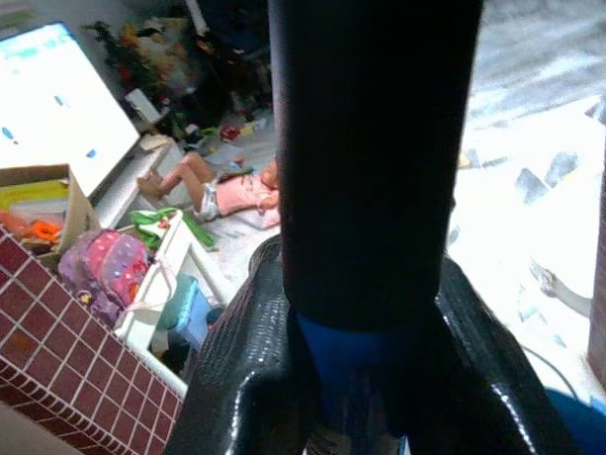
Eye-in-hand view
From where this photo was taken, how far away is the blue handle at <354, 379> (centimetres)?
6.3 cm
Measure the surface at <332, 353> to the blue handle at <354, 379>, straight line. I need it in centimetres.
0.6 cm
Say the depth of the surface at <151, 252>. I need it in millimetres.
1059 mm
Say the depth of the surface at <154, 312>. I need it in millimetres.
968 mm
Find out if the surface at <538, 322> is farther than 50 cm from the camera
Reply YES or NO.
YES
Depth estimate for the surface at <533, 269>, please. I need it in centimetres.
99.2 cm
